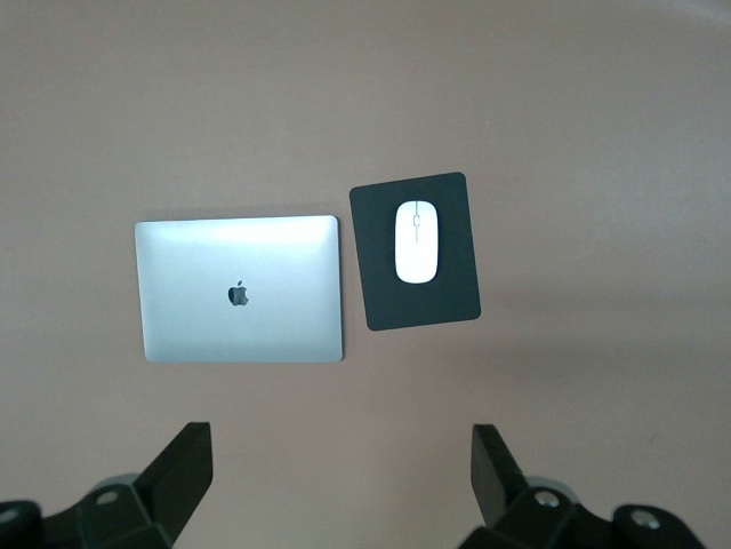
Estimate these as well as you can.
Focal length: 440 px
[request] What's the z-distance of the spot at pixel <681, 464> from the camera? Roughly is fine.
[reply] 631mm.
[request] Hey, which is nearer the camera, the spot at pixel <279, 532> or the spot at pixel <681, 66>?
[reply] The spot at pixel <681, 66>.
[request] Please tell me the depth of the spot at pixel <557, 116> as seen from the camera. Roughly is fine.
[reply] 597mm.
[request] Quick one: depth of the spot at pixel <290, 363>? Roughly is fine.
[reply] 658mm.
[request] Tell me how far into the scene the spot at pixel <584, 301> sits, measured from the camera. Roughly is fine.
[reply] 619mm.
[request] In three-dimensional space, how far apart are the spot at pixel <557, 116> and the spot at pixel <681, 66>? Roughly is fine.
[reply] 167mm.
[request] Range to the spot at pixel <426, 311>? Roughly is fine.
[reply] 636mm.
